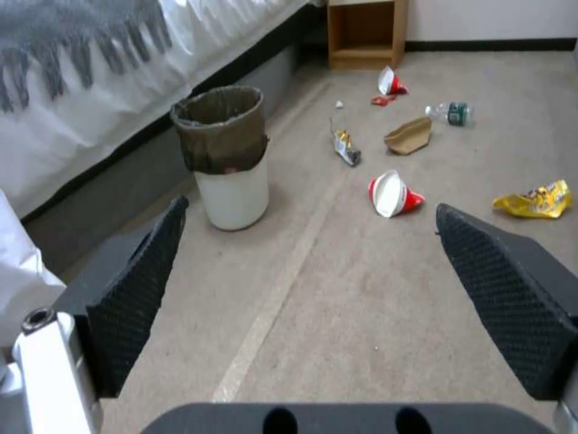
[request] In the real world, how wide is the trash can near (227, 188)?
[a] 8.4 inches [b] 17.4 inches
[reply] [a]
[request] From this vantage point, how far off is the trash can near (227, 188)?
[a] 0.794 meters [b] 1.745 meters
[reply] [a]
